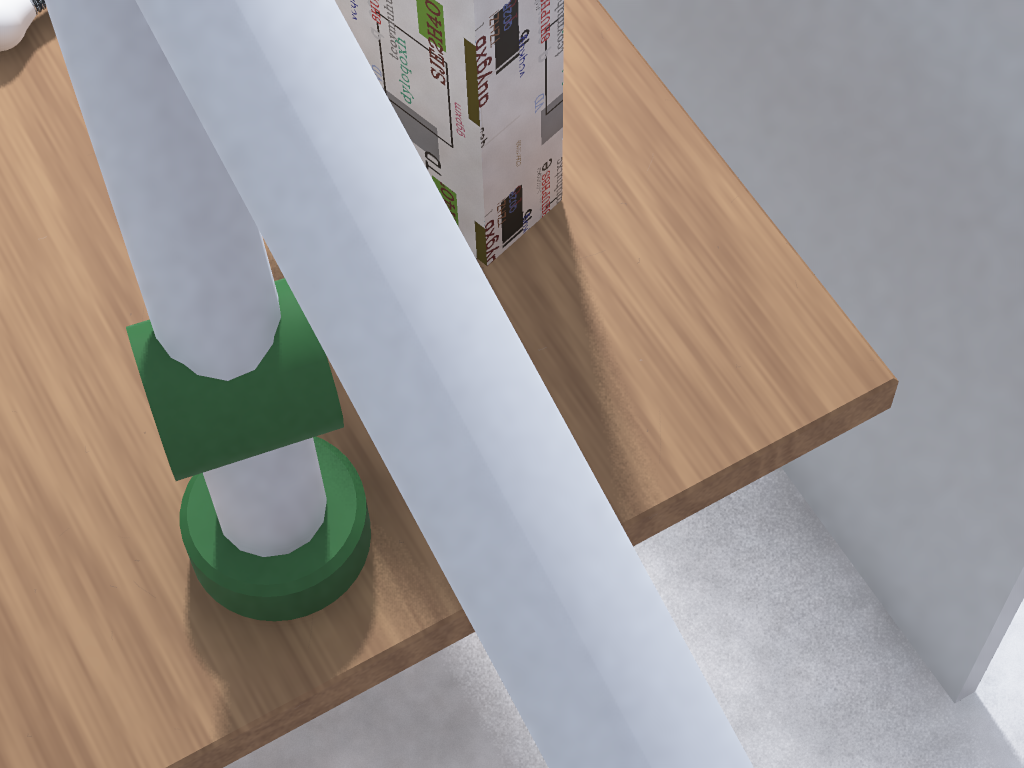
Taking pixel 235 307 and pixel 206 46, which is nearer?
pixel 206 46

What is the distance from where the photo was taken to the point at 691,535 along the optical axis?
1599 mm

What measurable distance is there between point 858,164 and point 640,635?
31.27 inches

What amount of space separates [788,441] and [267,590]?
0.847 ft

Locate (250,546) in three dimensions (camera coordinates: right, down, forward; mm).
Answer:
(-115, 71, 849)

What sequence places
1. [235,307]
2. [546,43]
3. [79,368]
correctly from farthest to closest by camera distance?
[79,368], [546,43], [235,307]

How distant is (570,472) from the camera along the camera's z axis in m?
0.513

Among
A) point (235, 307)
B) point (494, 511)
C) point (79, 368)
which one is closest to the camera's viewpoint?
point (494, 511)

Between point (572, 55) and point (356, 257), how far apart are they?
21.79 inches

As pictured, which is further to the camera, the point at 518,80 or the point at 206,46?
the point at 518,80

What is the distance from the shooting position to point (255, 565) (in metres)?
0.853

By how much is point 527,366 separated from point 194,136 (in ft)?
0.659

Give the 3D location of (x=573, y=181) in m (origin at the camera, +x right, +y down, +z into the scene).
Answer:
(0.032, -0.104, 0.997)

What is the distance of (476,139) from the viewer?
0.884 meters

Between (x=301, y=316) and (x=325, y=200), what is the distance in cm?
23.6

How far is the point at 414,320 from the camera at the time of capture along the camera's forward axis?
0.507 meters

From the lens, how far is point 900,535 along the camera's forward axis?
1.465m

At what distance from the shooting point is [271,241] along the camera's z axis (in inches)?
20.65

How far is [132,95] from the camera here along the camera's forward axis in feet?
2.125

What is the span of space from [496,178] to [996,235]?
361 millimetres

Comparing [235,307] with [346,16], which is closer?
[235,307]

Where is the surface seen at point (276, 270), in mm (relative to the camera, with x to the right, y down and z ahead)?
(-118, -57, 973)

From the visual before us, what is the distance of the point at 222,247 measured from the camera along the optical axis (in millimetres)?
698
